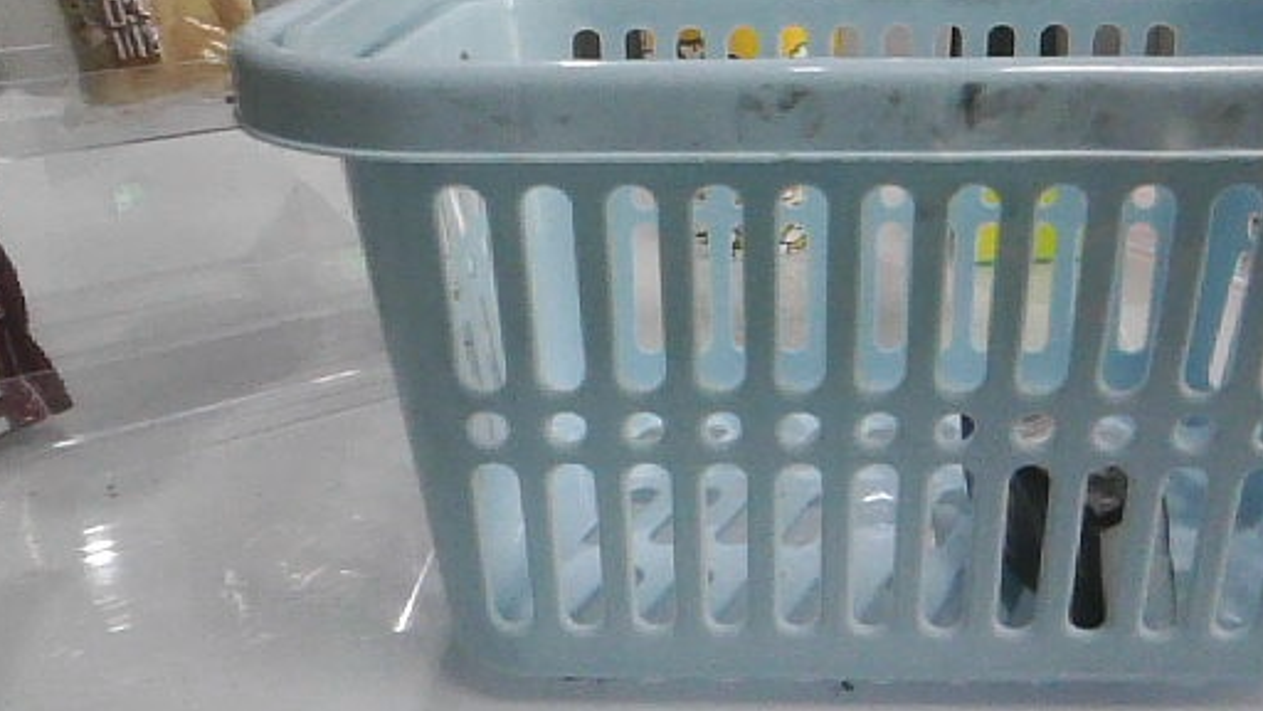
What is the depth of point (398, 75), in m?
0.24
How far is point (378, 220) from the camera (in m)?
0.28
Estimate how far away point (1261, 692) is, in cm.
34.3
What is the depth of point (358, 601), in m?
0.38
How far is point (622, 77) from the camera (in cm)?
23.9
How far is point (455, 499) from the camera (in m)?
0.31
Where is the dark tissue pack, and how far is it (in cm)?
(1086, 608), 32.6 cm
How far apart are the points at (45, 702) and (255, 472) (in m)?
0.13
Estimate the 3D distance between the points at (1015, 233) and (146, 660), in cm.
28.0
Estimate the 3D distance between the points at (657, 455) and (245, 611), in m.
0.17
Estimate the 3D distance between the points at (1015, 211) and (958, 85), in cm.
4.1
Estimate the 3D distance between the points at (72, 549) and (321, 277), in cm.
24.4
